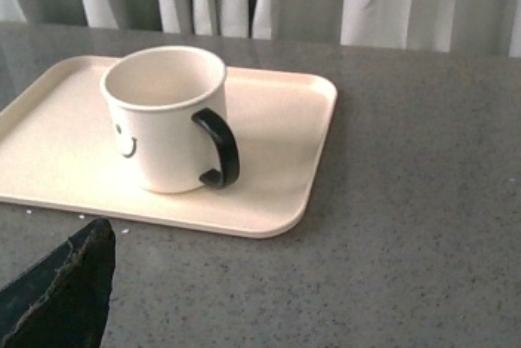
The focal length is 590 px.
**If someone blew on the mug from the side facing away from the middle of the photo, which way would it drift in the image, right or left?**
right

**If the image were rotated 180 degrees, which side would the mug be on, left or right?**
right

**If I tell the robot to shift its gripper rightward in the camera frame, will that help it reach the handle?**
no

